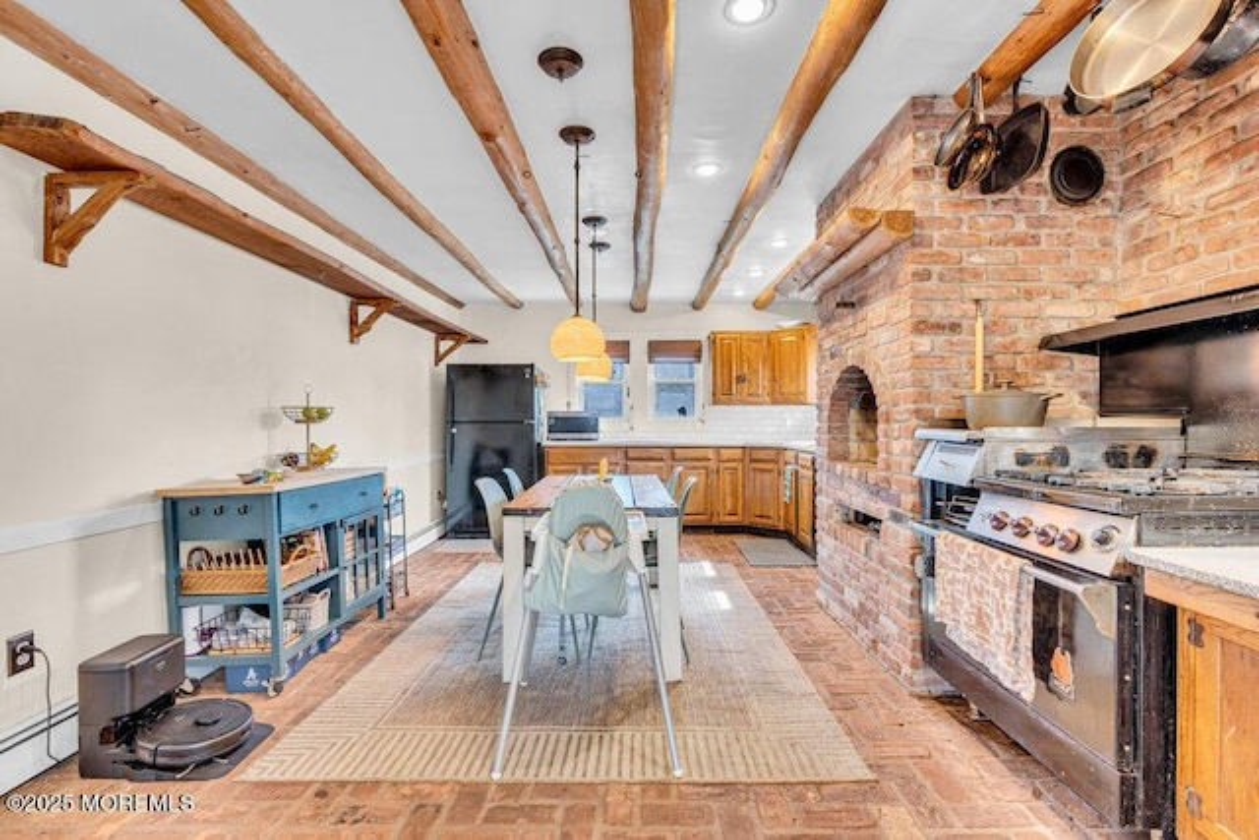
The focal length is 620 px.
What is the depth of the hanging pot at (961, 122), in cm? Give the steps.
Edges: (981, 76), (939, 167)
Real span ≈ 37.4 cm
Span in the image = √((981 - 939)² + (167 - 76)²) = 100 px
Depth = focal length × real span / span in the image = 620 × 37.4 / 100 = 231.9 cm
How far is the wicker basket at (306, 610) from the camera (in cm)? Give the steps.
Edges: (283, 610), (329, 610)
Real span ≈ 22.5 cm
Span in the image = 329 - 283 = 46 px
Depth = focal length × real span / span in the image = 620 × 22.5 / 46 = 303.3 cm
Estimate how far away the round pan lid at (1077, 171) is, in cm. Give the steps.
Edges: (1078, 144), (1078, 205)
Real span ≈ 25.6 cm
Span in the image = 205 - 144 = 61 px
Depth = focal length × real span / span in the image = 620 × 25.6 / 61 = 260.2 cm
